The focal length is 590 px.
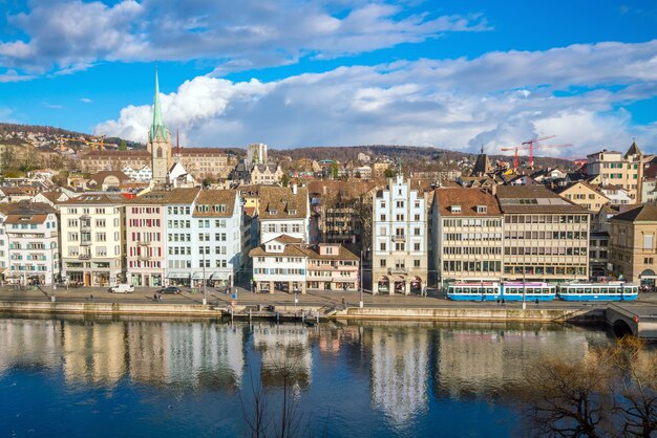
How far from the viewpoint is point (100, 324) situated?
68875 mm

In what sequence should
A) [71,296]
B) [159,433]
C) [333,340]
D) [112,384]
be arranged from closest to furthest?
[159,433] → [112,384] → [333,340] → [71,296]

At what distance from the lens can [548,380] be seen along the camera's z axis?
42156 millimetres

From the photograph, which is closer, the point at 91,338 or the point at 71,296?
the point at 91,338

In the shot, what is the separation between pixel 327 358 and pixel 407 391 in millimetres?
10086

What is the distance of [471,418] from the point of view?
4288 cm

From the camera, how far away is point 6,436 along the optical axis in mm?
41000

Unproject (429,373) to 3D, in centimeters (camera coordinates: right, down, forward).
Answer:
(899, 1374, 5206)

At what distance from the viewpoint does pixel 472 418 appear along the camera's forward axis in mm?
42875

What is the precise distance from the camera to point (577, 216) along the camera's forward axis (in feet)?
247

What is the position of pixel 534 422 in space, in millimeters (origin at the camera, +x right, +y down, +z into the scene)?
(13285, 13150, 37781)

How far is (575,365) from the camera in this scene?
4206cm

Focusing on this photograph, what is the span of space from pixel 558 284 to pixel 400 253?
2039 centimetres

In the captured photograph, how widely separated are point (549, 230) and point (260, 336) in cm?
3956

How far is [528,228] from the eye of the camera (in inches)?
2990

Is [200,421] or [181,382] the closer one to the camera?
[200,421]

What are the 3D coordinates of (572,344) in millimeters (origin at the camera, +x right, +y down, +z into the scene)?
(24664, 12677, 59281)

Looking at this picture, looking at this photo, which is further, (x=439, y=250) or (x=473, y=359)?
(x=439, y=250)

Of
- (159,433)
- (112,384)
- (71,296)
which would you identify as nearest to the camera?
(159,433)

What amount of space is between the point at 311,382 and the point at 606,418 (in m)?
23.5

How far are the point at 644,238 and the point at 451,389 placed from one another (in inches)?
1684

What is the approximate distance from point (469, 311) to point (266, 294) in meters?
26.1

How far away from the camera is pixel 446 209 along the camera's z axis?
77625 millimetres
